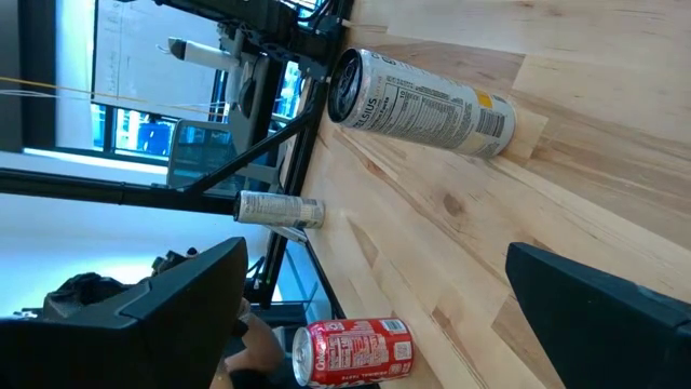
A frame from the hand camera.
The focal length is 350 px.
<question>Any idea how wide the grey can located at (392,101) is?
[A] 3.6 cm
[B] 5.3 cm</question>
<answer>[B] 5.3 cm</answer>
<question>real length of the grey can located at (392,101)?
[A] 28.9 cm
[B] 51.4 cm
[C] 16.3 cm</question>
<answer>[C] 16.3 cm</answer>
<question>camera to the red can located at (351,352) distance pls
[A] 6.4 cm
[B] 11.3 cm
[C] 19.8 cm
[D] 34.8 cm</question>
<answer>[D] 34.8 cm</answer>
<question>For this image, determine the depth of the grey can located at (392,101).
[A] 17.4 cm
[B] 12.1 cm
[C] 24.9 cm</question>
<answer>[C] 24.9 cm</answer>
